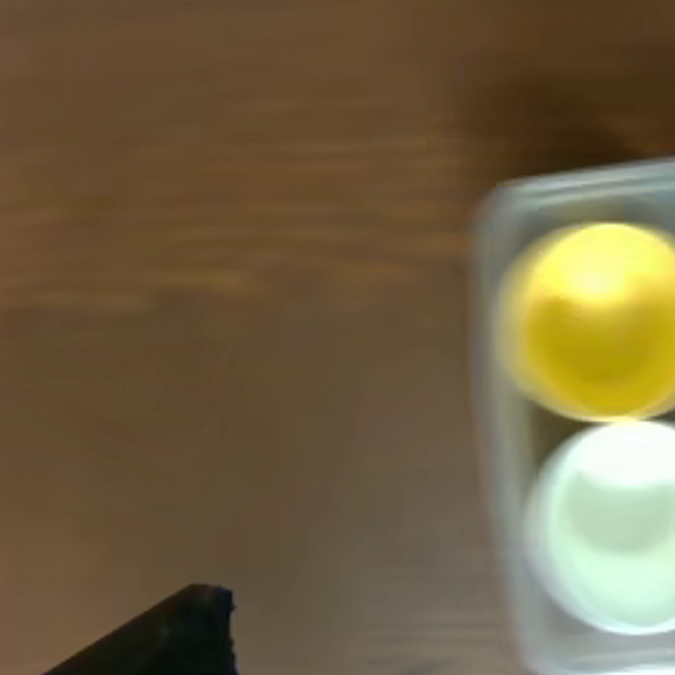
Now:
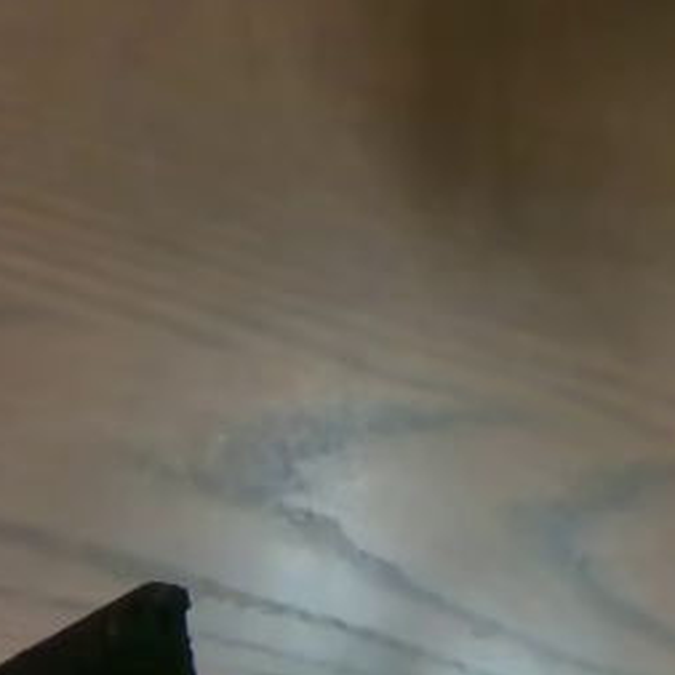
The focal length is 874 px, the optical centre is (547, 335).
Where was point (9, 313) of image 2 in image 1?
out of view
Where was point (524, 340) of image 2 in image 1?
[430, 620]
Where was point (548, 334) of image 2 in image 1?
[443, 612]
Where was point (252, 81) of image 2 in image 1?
[226, 516]
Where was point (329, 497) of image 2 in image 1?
out of view
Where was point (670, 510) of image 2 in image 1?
out of view
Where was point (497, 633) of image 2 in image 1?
out of view
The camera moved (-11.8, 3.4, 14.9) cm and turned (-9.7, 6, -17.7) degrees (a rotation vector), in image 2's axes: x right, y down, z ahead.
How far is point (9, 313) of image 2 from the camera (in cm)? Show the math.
Match in image 1: out of view, so can't triangulate
Estimated depth ≈ 24.8 cm
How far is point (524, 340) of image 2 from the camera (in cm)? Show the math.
Match in image 1: (430, 620)
Lens distortion: small
Corrected for the turn = (430, 620) rotated by (9.7, -6, 17.7) degrees = (284, 409)
Parallax in x = 284 − 524 = -240 px
Pixels from centre = 284 − 547 = -263 px
Depth = (focal length × move right − pixels from centre × move ahead) ÷ parallax = (874 × (-11.8) − (-263) × 14.9) ÷ (-240) = (-10313.2 − (-3918.7)) ÷ (-240) = -6394.5 ÷ (-240) = 26.6 cm
